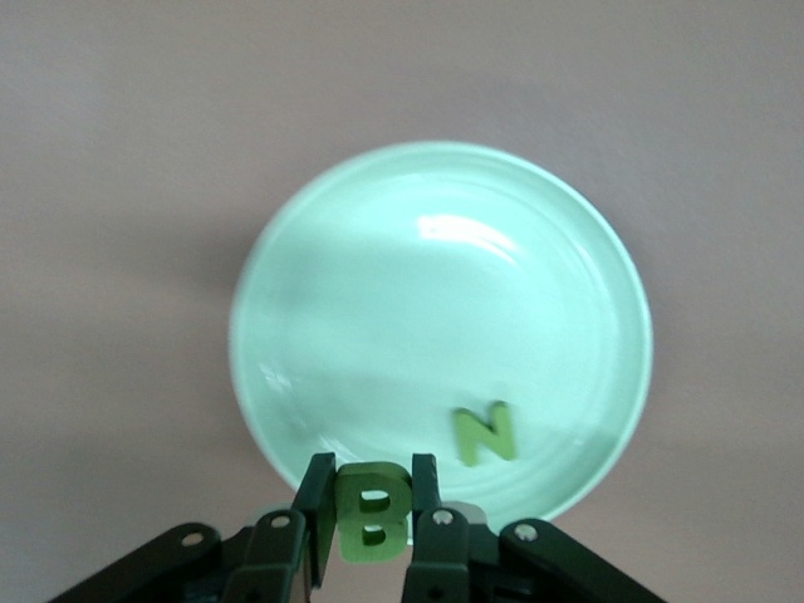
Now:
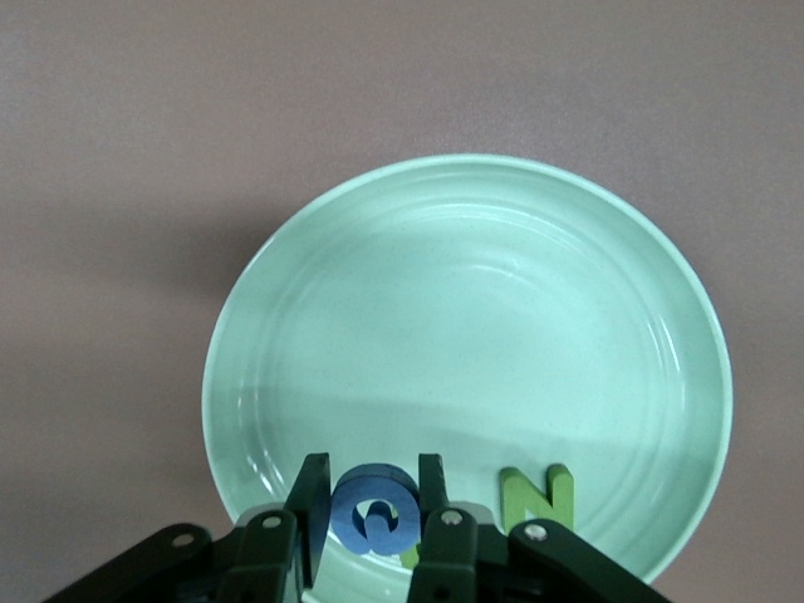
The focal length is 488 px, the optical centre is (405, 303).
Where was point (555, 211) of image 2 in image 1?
[513, 191]
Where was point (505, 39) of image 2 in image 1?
[477, 53]
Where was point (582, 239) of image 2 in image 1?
[535, 214]
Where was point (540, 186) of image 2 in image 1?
[500, 170]
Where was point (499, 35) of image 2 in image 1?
[472, 50]
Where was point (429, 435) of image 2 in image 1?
[410, 373]
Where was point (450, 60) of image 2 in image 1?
[432, 69]
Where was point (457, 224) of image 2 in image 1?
[436, 200]
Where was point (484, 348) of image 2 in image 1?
[456, 302]
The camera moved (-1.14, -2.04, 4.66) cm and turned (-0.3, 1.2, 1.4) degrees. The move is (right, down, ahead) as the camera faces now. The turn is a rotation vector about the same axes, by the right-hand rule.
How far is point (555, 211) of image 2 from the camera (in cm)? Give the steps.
Match in image 1: (513, 191)
Lens distortion: small
Corrected for the turn = (513, 191) rotated by (0.3, -1.2, -1.4) degrees = (500, 186)
Parallax in x = 500 − 555 = -55 px
Pixels from centre = 500 − 405 = 95 px
Depth = (focal length × move right − pixels from centre × move ahead) / parallax = (488 × (-1.14) − 95 × 4.66) / (-55) = (-556.32 − 442.7) / (-55) = -999.02 / (-55) = 18.2 cm
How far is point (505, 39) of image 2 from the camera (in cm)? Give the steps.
Match in image 1: (477, 53)
Lens distortion: small
Corrected for the turn = (477, 53) rotated by (0.3, -1.2, -1.4) degrees = (461, 49)
Parallax in x = 461 − 505 = -44 px
Pixels from centre = 461 − 405 = 56 px
Depth = (focal length × move right − pixels from centre × move ahead) / parallax = (488 × (-1.14) − 56 × 4.66) / (-44) = (-556.32 − 260.96) / (-44) = -817.28 / (-44) = 18.6 cm
